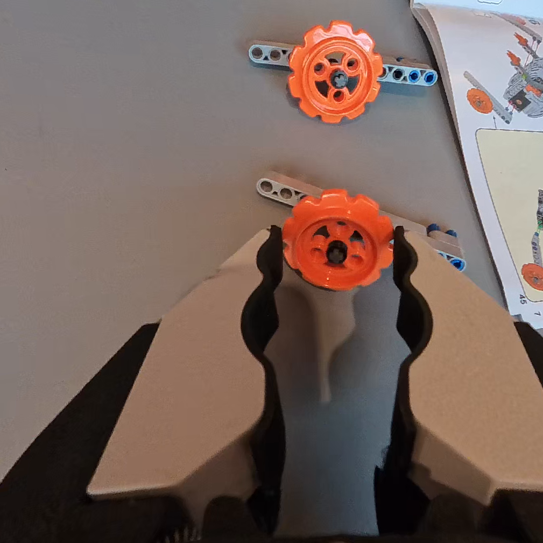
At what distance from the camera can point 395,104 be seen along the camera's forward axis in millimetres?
205

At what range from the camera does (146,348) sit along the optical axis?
0.304ft

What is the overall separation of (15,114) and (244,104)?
0.084 meters

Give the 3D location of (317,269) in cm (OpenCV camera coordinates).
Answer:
(1.8, 0.0, 15.5)

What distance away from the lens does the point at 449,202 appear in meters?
0.188

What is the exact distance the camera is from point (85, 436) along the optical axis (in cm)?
7.6

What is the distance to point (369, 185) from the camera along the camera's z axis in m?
0.186

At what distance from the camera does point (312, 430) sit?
0.480ft

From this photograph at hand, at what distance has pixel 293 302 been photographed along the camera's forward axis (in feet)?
0.532

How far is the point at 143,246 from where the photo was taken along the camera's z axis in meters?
0.164

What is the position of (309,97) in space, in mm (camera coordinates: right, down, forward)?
(18, -74, 184)

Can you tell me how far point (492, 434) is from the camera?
0.065 meters

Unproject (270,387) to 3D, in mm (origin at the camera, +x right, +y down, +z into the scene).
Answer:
(1, 21, 80)
